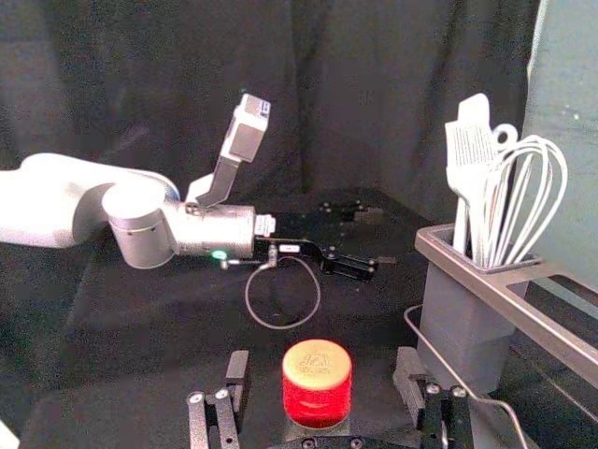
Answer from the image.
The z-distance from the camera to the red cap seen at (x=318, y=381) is 144 millimeters.
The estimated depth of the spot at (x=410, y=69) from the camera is 790 millimeters.
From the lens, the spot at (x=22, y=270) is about 750 millimeters away.
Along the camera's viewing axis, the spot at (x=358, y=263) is 374 millimeters out.
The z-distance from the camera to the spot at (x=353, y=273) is 380 millimeters.
